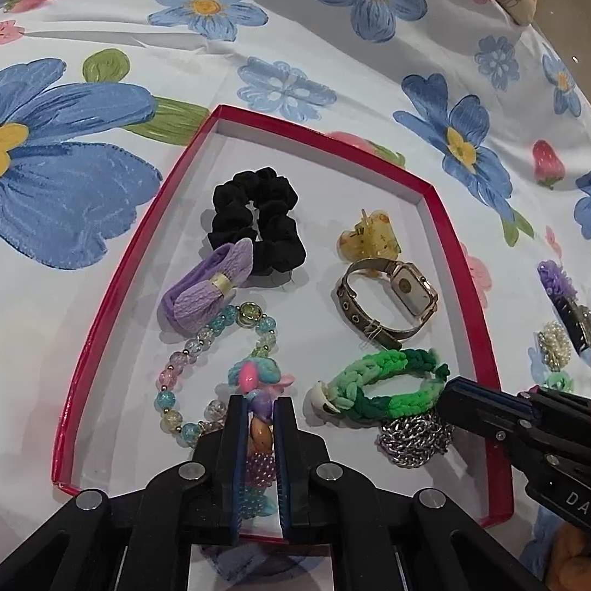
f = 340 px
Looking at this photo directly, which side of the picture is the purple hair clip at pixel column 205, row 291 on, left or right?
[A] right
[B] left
B
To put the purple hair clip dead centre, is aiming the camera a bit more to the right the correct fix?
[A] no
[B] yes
A
